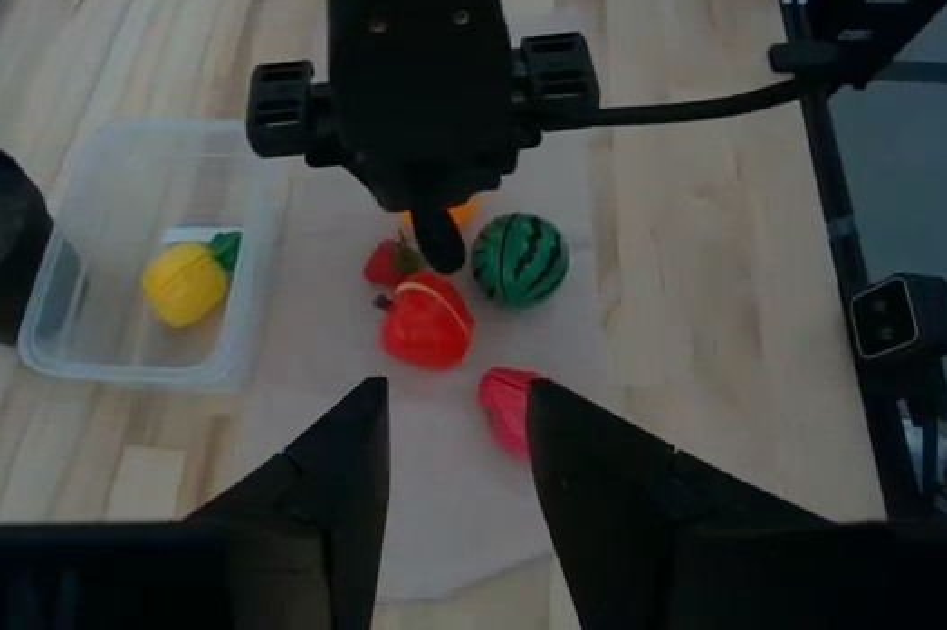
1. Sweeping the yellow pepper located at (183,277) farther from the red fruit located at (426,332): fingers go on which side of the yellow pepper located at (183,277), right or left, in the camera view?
Right.
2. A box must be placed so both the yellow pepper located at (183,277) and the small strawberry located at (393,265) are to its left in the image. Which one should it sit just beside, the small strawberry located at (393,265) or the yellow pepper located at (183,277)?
The small strawberry.
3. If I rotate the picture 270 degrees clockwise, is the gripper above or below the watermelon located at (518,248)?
Below.
